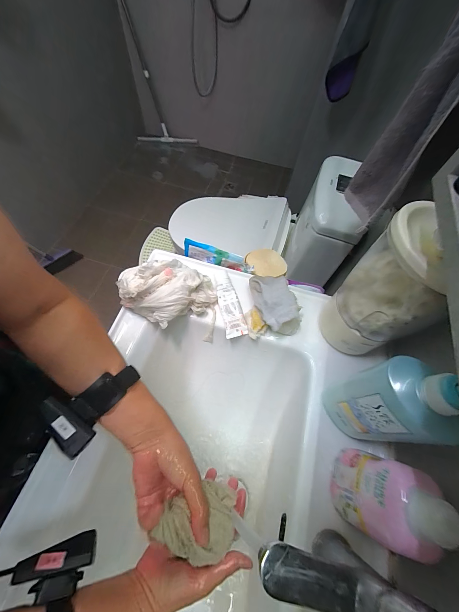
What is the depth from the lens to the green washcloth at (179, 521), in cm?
28.5
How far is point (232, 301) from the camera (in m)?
0.477
